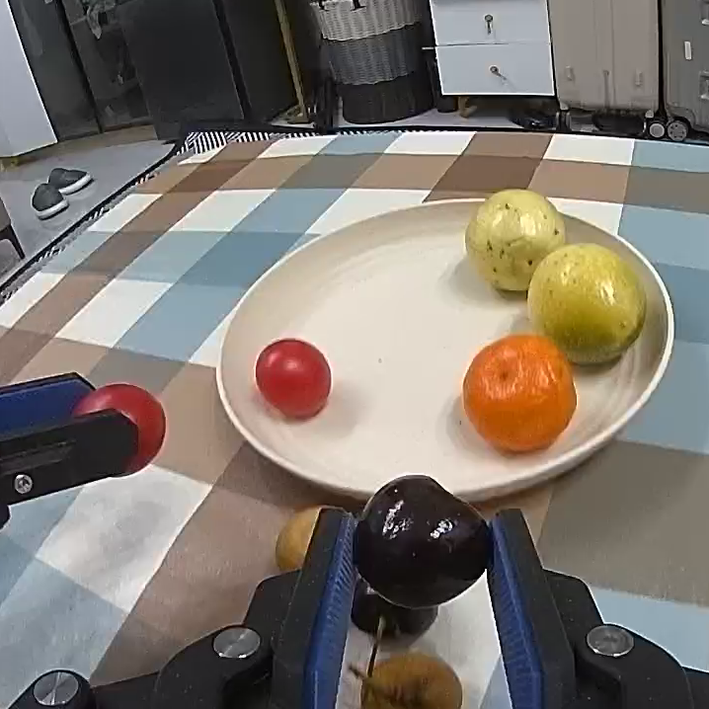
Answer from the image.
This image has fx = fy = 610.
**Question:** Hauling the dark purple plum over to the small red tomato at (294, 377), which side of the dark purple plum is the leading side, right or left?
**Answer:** left

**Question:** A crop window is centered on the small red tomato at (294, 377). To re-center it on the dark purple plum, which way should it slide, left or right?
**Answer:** right

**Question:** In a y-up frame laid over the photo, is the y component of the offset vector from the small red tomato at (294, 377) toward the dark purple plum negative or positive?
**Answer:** negative

